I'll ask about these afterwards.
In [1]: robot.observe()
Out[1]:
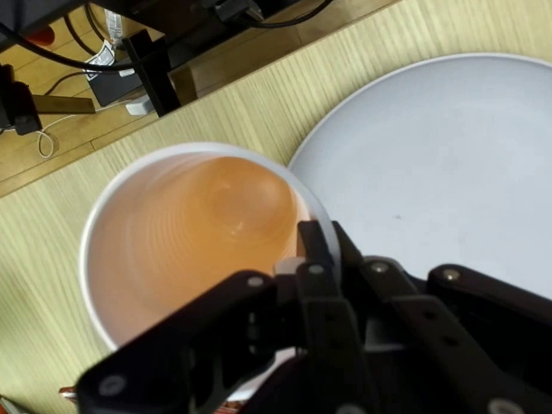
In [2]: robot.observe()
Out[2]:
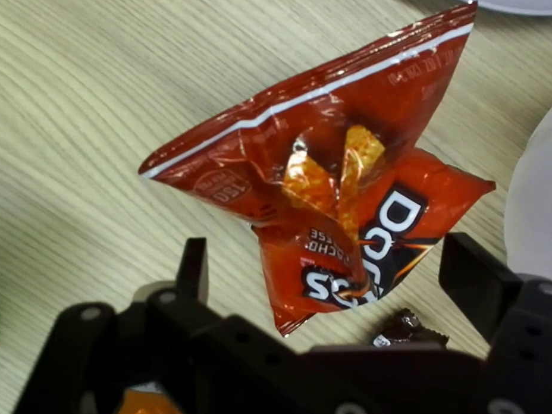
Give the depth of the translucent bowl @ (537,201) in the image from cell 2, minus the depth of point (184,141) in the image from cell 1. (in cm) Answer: -13.3 cm
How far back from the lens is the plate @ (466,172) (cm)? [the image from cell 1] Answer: 32.1 cm
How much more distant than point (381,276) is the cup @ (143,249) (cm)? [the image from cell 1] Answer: 7.8 cm
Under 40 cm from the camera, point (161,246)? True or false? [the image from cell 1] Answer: true
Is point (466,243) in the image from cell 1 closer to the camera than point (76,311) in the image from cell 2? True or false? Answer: false
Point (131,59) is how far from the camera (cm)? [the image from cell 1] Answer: 91.6 cm
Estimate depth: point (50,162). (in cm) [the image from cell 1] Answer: 119.8 cm
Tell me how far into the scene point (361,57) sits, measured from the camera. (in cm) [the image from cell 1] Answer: 30.8 cm
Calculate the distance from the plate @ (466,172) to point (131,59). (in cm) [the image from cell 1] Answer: 79.9 cm
